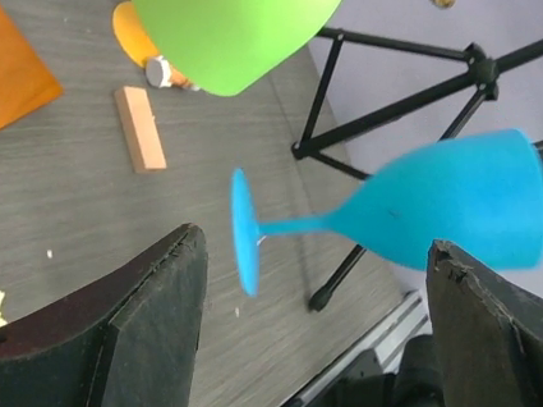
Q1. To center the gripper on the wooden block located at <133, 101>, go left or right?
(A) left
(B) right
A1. (A) left

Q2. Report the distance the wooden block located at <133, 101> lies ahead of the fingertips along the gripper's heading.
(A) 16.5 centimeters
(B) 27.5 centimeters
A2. (B) 27.5 centimeters

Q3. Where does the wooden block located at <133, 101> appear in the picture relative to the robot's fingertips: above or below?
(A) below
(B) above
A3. (B) above

